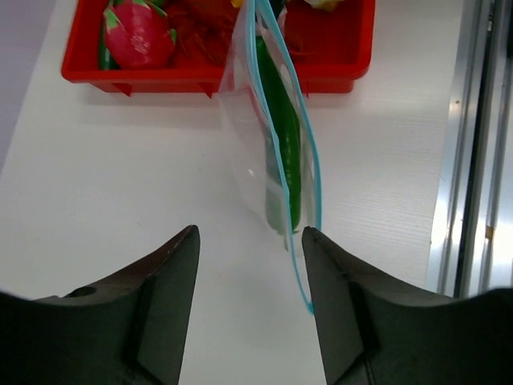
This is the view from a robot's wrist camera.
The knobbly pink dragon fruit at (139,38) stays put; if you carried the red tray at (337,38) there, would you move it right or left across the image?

left

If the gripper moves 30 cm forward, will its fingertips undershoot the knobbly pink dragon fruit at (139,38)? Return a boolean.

true

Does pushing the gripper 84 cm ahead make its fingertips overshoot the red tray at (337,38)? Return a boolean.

true

